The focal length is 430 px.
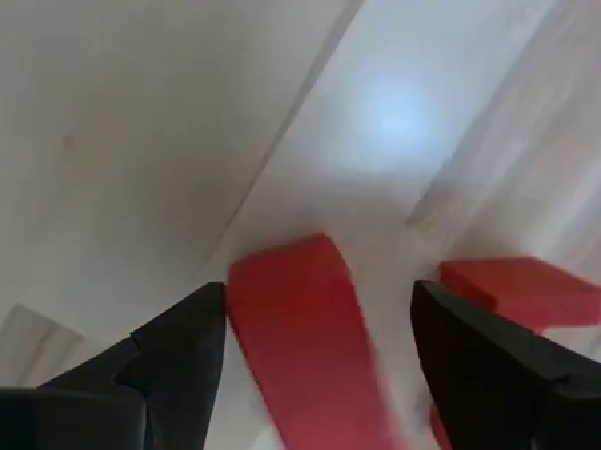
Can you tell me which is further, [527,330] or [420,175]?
[420,175]

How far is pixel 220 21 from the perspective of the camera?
0.12m

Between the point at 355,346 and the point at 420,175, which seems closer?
the point at 355,346

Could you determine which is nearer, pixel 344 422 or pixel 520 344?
pixel 520 344

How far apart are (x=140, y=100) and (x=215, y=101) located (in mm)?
20

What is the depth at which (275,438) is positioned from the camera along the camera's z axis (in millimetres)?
143

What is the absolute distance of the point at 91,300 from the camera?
0.13 m

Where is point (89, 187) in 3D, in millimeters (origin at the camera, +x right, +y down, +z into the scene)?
(-60, -11, 120)

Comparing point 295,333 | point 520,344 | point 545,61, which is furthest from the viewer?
point 545,61

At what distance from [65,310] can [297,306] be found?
0.07m

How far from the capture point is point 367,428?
0.355 ft

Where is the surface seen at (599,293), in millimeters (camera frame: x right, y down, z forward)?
(75, 17, 113)

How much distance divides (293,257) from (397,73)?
59 millimetres

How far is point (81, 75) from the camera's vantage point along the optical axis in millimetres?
113

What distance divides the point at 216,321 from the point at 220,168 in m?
0.05

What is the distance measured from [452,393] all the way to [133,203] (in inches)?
3.73

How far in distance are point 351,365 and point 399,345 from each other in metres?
0.04

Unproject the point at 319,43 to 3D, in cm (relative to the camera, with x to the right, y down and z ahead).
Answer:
(0.5, -5.0, 11.9)

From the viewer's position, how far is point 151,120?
4.64 inches

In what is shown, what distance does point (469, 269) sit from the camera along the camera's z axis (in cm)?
12.9

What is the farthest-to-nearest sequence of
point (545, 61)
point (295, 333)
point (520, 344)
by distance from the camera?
point (545, 61) > point (295, 333) > point (520, 344)

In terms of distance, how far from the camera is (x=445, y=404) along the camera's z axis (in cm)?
9.0

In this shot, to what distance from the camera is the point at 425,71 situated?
0.12 m
